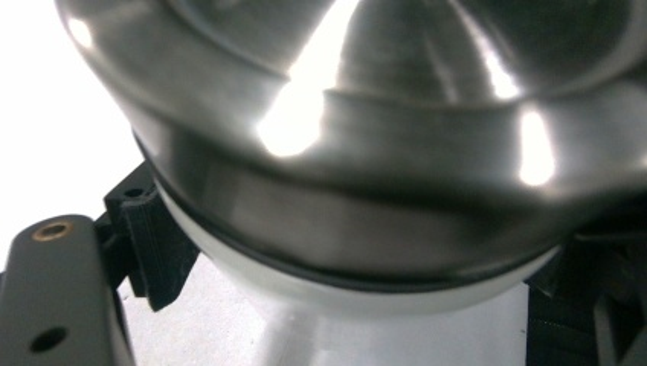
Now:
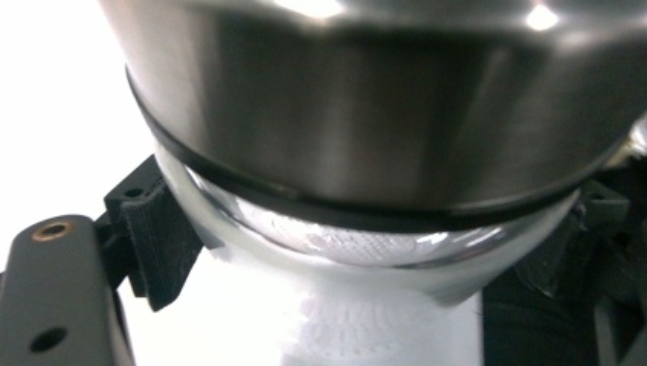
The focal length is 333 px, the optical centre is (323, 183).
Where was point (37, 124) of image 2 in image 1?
[87, 75]
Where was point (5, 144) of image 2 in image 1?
[56, 92]
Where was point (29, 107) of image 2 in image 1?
[82, 58]
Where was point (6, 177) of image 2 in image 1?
[53, 124]
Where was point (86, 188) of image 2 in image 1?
[124, 143]
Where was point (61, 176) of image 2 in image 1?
[103, 128]
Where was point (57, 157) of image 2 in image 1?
[101, 110]
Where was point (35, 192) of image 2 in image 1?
[77, 142]
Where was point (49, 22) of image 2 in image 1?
out of view
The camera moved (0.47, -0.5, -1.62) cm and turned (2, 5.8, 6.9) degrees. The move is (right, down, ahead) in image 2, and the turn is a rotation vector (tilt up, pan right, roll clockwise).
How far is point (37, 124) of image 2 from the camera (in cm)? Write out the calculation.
Match in image 1: (87, 75)
Lens distortion: small
Corrected for the turn = (87, 75) rotated by (-2, -5.8, -6.9) degrees = (23, 112)
Shift in x = 23 − 37 = -14 px
Pixels from centre = 23 − 323 = -300 px
Depth = (focal length × move right − pixels from centre × move ahead) ÷ shift = (333 × 0.47 − (-300) × (-1.62)) ÷ (-14) = (156.51 − 486) ÷ (-14) = -329.49 ÷ (-14) = 23.5 cm
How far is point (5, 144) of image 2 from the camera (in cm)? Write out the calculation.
Match in image 1: (56, 92)
Lens distortion: small
Corrected for the turn = (56, 92) rotated by (-2, -5.8, -6.9) degrees = (-12, 134)
Shift in x = -12 − 5 = -17 px
Pixels from centre = -12 − 323 = -335 px
Depth = (focal length × move right − pixels from centre × move ahead) ÷ shift = (333 × 0.47 − (-335) × (-1.62)) ÷ (-17) = (156.51 − 542.7) ÷ (-17) = -386.19 ÷ (-17) = 22.7 cm
